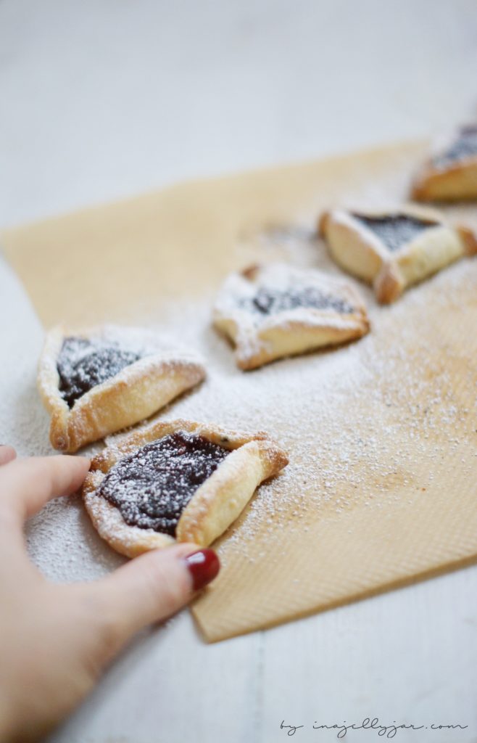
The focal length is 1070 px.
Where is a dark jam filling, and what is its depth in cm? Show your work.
Position in the image: (160, 479)
Endpoints: (119, 508), (215, 443)
Apparent span = √((215 - 119)² + (508 - 443)²) = 116 px
Actual span ≈ 3.8 cm
Distance from the camera = focal length × actual span / apparent span = 1070 × 3.8 / 116 = 35.1 cm
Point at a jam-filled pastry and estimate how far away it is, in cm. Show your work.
Position in the image: (176, 484)
Endpoints: (87, 508), (283, 451)
Apparent span = √((283 - 87)² + (508 - 451)²) = 204 px
Actual span ≈ 6.7 cm
Distance from the camera = focal length × actual span / apparent span = 1070 × 6.7 / 204 = 35.1 cm
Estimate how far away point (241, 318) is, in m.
0.426
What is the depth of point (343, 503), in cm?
35.2
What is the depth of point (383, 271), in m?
0.447
